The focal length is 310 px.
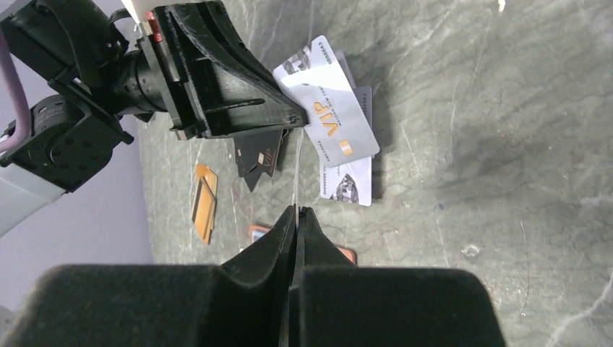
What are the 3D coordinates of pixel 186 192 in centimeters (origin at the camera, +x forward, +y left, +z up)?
(55.2, 22.1, -3.6)

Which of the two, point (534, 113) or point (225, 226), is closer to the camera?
point (534, 113)

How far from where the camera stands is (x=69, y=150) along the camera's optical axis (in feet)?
0.878

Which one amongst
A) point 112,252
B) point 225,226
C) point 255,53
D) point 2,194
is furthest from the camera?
point 112,252

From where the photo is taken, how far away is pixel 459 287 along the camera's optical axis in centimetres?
3.2

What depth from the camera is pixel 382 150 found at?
0.743 feet

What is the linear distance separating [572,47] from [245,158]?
12.01 inches

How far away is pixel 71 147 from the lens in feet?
0.874

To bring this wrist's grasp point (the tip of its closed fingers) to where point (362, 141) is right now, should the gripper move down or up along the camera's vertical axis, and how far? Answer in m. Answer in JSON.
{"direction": "up", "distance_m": 0.041}

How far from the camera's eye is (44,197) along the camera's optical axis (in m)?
0.281

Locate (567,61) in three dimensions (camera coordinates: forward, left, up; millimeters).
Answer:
(143, -117, 51)

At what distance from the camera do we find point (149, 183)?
74.9 cm

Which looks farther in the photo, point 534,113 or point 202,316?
point 534,113

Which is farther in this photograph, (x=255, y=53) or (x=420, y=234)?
(x=255, y=53)

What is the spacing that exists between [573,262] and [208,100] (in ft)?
0.815

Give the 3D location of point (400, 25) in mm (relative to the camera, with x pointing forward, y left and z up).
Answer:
(206, -59, 97)

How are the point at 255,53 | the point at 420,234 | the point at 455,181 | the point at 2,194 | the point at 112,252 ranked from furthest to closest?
the point at 112,252, the point at 255,53, the point at 2,194, the point at 420,234, the point at 455,181

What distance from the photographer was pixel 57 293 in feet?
0.103

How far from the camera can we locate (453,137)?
18.6cm

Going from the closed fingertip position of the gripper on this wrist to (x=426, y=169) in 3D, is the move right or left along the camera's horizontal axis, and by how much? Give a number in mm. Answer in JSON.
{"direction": "right", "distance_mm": 79}

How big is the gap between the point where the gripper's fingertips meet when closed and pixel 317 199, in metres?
0.136

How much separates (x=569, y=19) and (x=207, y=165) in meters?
0.435

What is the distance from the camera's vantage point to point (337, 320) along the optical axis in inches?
1.17

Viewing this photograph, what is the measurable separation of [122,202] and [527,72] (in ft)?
2.873

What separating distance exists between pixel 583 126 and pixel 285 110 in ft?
0.570

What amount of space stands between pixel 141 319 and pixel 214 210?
452 millimetres

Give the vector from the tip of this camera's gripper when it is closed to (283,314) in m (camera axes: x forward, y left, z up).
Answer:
(-0.090, 0.000, -0.008)
